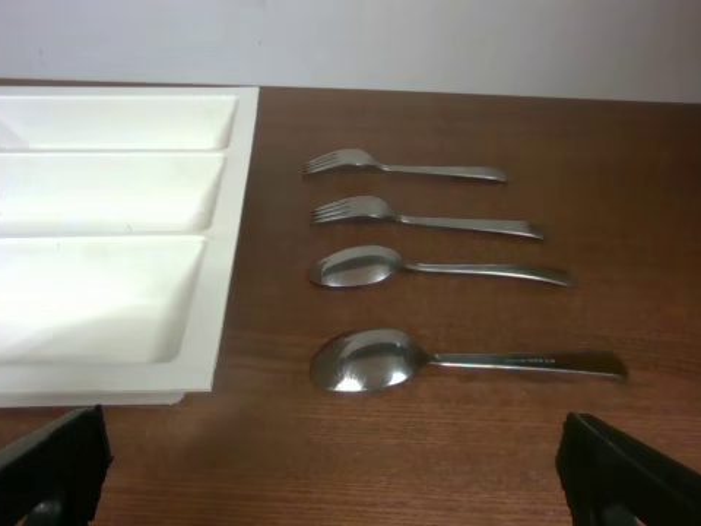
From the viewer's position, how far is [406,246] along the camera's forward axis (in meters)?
0.369

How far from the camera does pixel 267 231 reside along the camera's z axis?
0.376 metres

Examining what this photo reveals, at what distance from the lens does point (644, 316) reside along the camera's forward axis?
1.067 ft

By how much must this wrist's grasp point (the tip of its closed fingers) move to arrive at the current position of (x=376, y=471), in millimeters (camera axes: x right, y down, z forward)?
(17, 69, 142)

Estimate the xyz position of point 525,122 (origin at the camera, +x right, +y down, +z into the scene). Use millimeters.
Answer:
(197, -159, 542)

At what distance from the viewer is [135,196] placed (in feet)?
1.218

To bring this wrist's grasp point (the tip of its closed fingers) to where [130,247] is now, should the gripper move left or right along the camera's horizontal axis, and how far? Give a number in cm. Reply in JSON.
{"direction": "left", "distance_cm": 13.2}

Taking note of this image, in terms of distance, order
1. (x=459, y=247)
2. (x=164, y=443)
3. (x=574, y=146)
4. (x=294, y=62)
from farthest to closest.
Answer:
(x=294, y=62), (x=574, y=146), (x=459, y=247), (x=164, y=443)

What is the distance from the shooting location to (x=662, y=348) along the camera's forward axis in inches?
12.03

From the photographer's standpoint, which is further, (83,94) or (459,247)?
(83,94)

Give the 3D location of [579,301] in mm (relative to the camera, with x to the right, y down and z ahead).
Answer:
(157, 27, 332)

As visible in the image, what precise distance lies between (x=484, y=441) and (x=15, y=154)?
15.03 inches

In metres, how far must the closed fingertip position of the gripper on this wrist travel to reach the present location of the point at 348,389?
0.178

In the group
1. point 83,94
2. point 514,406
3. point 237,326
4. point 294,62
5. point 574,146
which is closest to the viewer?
point 514,406

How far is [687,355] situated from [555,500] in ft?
0.467

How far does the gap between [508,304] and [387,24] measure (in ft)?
1.228

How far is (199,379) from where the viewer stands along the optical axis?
21.5 centimetres

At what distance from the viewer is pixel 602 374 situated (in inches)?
11.31

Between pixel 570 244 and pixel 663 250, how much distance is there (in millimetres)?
73

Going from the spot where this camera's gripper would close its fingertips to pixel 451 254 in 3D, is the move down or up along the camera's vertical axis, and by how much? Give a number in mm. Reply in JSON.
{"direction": "up", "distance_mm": 41}

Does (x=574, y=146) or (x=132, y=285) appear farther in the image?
(x=574, y=146)

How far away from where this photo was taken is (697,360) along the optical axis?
0.300 meters

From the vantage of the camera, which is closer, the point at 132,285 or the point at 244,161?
the point at 132,285

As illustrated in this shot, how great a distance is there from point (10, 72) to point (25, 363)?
0.464 metres

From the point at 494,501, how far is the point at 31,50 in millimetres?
659

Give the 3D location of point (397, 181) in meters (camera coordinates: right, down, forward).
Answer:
(0.043, -0.074, 0.437)

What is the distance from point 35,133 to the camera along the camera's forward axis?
43.5 centimetres
